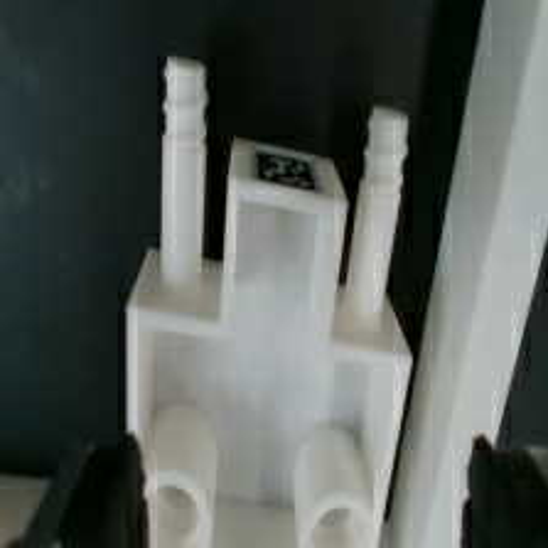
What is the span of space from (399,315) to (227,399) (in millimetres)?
79

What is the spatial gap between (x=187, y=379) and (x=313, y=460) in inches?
2.32

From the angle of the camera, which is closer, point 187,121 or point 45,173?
point 187,121

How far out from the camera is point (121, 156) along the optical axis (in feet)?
0.486

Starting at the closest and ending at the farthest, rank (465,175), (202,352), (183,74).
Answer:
(183,74), (465,175), (202,352)

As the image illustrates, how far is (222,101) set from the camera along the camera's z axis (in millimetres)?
145

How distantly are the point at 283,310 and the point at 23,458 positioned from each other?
0.408 ft

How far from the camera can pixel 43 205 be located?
151 millimetres

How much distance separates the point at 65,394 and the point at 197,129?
96mm

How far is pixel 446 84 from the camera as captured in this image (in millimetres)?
148

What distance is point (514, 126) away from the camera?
125mm

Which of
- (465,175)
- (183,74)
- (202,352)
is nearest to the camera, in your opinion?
(183,74)

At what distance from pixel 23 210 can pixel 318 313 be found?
0.115 meters

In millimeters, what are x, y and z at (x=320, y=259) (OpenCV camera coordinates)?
(18, -3, 146)

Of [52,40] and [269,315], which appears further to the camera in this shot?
[269,315]

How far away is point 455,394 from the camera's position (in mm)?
149

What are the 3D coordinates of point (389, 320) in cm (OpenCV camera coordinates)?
(4.6, 1.0, 15.4)

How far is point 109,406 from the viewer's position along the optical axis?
0.572ft

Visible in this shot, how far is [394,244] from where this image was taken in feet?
0.533

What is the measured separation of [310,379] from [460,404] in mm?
61

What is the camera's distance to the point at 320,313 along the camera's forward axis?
140 millimetres

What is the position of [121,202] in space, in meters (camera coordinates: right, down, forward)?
(-0.059, -0.016, 0.152)
